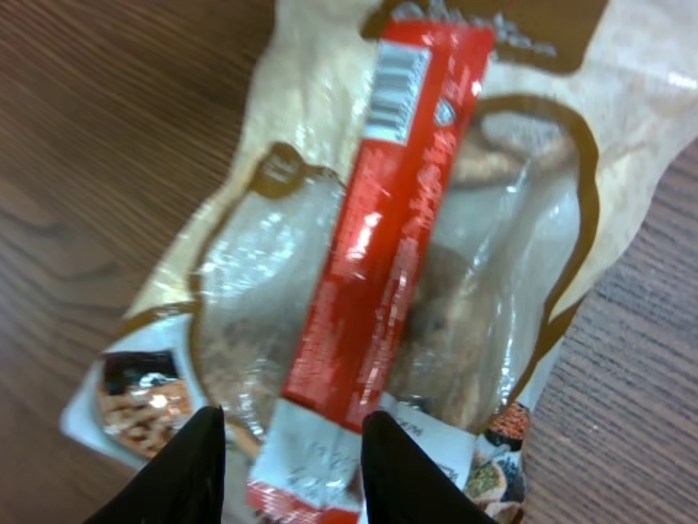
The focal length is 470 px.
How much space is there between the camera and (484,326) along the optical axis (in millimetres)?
138

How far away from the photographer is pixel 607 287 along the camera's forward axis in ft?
0.511

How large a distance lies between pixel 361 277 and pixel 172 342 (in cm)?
6.9

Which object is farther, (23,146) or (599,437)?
(23,146)

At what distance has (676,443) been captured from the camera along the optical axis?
0.147m

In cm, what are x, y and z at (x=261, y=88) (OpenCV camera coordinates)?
(-3.4, -6.7, 17.7)

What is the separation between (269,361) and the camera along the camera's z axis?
14.7 cm

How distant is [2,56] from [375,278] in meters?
0.234

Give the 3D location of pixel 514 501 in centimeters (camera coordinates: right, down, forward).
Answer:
(4.5, 6.6, 13.5)

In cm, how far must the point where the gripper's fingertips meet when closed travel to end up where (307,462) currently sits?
4.8

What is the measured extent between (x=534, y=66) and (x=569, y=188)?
3.7 cm

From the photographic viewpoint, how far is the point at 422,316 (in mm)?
142

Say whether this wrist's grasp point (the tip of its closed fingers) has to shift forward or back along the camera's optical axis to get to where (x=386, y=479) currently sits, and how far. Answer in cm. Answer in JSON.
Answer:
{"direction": "back", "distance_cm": 2.2}

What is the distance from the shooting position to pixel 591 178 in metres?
0.144

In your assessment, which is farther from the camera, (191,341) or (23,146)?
(23,146)

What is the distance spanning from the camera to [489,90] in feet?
0.468

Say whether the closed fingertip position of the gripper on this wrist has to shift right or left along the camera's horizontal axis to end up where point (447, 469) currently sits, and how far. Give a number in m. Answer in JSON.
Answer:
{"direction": "right", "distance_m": 0.036}

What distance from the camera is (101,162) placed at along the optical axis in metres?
0.202

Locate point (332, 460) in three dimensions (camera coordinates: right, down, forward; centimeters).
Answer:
(-0.5, 5.7, 13.5)

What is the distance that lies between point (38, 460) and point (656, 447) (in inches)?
8.97

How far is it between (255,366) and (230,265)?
0.119 ft

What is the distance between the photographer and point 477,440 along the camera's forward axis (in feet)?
0.436

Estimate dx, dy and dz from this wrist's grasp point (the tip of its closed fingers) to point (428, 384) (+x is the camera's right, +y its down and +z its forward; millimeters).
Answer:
(33, 1, 43)

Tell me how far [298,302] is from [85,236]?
4.46 inches

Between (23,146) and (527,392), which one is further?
(23,146)
